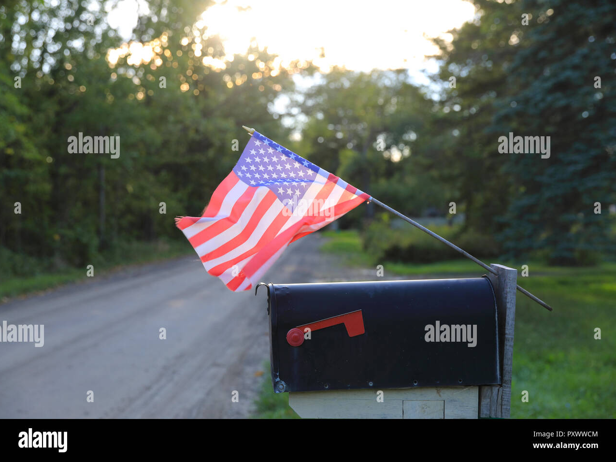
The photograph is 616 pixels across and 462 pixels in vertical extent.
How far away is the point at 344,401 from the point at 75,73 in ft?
68.2

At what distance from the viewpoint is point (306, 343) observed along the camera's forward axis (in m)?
2.13

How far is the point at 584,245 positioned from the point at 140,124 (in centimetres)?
1838

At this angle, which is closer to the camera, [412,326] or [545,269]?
[412,326]

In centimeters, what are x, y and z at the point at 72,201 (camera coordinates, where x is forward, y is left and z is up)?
(2176, 1013, 126)

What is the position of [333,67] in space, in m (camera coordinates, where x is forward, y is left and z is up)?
(39.19, -1.98, 12.63)

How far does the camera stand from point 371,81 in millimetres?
48903

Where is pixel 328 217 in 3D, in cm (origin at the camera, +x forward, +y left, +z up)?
(276, -11, 8)

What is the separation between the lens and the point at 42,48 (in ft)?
65.0

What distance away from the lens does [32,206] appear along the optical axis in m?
20.6

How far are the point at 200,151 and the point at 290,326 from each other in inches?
1171

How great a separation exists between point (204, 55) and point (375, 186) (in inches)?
909

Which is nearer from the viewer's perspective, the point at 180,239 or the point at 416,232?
the point at 416,232

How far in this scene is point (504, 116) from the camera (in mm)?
13490

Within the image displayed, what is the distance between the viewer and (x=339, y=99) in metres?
40.7

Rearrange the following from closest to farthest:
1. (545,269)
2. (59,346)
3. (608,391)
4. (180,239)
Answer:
(608,391) → (59,346) → (545,269) → (180,239)

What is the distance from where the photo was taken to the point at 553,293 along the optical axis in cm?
1397

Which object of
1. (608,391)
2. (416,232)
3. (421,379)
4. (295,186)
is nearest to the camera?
(421,379)

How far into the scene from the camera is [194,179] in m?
32.1

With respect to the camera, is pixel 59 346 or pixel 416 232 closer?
pixel 59 346

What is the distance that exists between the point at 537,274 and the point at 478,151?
546 centimetres

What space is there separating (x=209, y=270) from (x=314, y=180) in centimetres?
76

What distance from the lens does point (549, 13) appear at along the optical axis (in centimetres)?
1291
